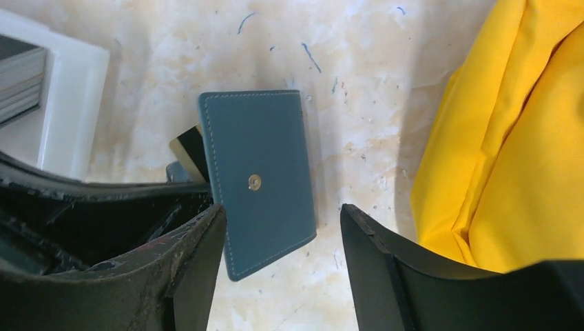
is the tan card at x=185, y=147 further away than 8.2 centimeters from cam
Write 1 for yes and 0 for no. 1
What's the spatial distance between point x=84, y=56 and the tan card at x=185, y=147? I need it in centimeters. 10.4 centimeters
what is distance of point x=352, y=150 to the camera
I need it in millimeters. 213 millimeters
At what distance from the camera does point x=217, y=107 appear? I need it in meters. 0.155 meters
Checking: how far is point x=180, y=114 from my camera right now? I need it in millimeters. 230 millimeters
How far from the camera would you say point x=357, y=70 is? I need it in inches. 8.1 inches
